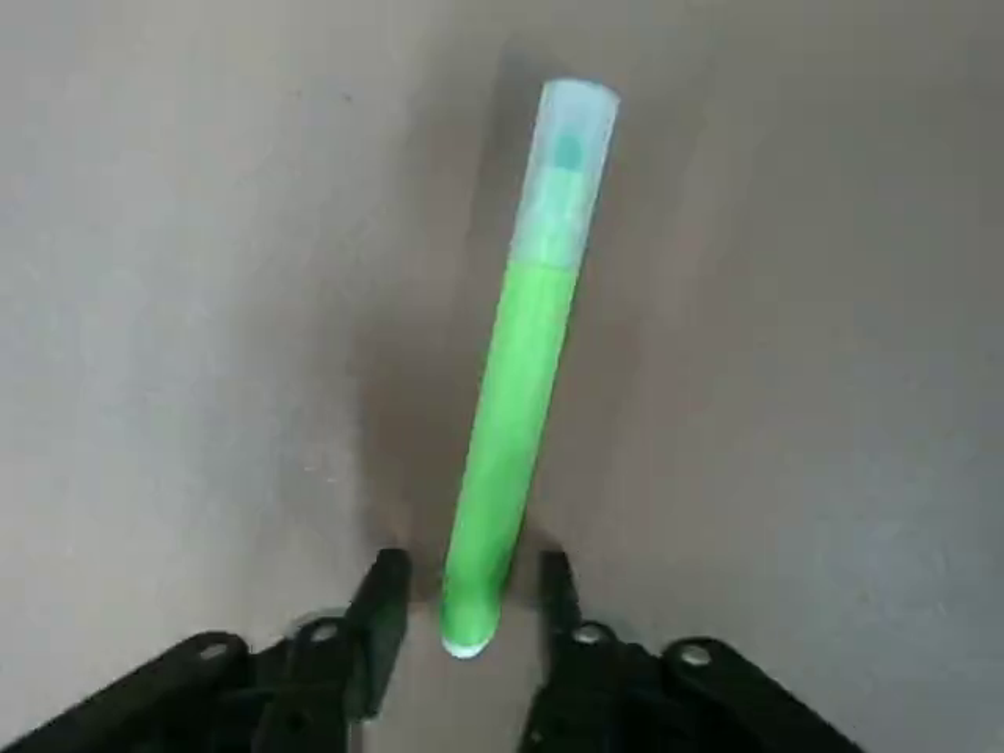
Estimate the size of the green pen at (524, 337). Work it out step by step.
Physical span: about 13.2 cm
Endpoints: (451, 653), (584, 82)
Span in the image = sqrt((584 - 451)^2 + (653 - 82)^2) = 586 px
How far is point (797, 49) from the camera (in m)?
0.121
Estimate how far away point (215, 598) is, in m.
0.162
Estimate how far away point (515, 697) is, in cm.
16.7
